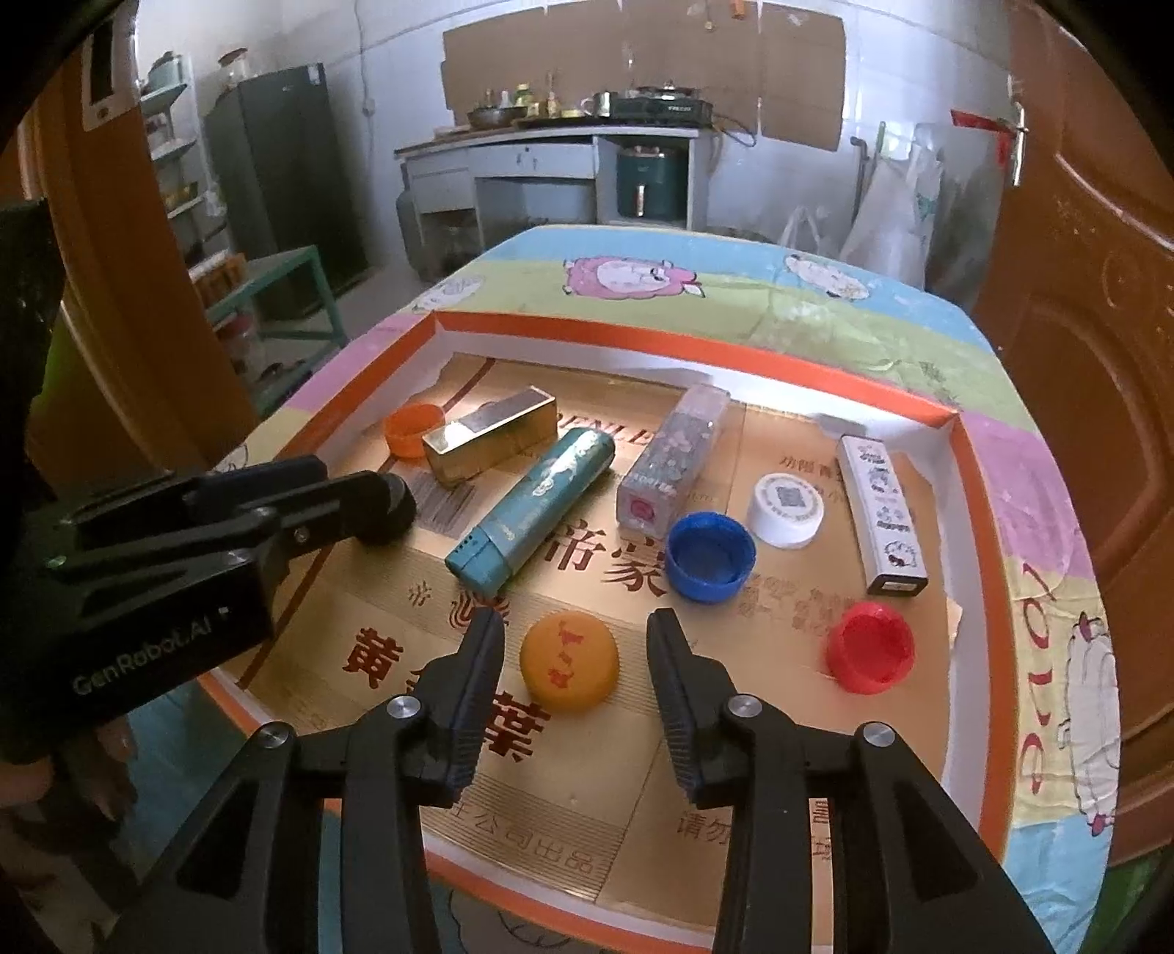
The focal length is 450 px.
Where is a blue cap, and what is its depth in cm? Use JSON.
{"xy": [711, 551], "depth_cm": 15.1}
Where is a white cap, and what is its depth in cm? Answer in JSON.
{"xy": [784, 514], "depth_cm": 15.2}
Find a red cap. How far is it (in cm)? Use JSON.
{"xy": [870, 643], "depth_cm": 12.1}
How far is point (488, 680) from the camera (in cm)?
9.2
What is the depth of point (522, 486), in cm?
16.8
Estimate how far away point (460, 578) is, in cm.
15.0
